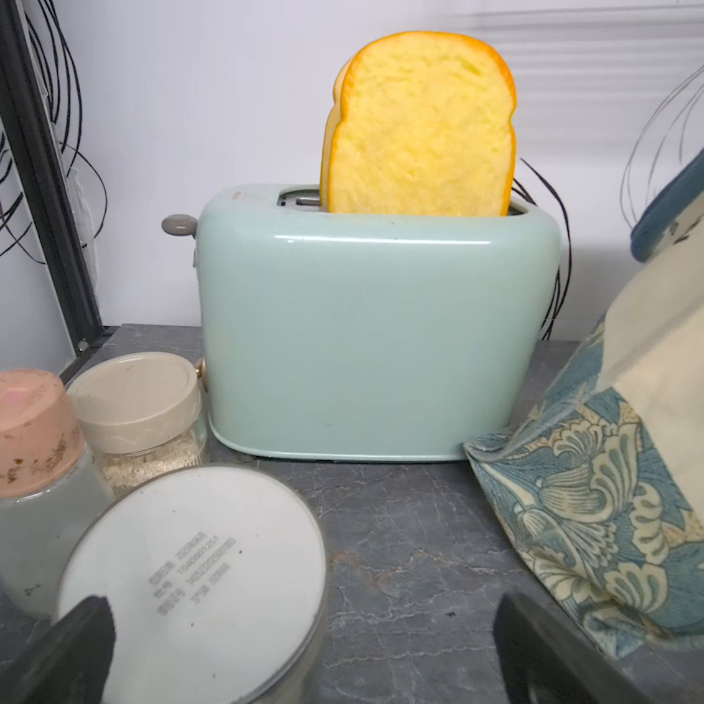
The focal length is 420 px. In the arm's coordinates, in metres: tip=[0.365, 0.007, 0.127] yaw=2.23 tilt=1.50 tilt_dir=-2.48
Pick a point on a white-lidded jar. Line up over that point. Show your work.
White-lidded jar: pixel (194, 587)
Going straight down, the gripper lands at: (301, 683)
Offset right in the picture ~ -0.033 m
Offset up in the picture ~ 0.023 m
Picture right, in the arm's axes = (cos(yaw), sin(yaw)) = (cos(2.23), sin(2.23)) = (-0.612, 0.790)
Picture up, in the arm's axes = (-sin(yaw), cos(yaw)) = (-0.790, -0.612)
Move = offset right * picture right + offset up * picture up = -0.033 * (-0.612, 0.790) + 0.023 * (-0.790, -0.612) = (0.002, -0.040) m
New position = tip + move = (0.365, 0.007) + (0.002, -0.040) = (0.367, -0.033) m
Distance to move = sqrt(0.002**2 + (-0.040)**2) = 0.040 m
Already lined up (within 0.02 m)? 0.040 >= 0.02, so no
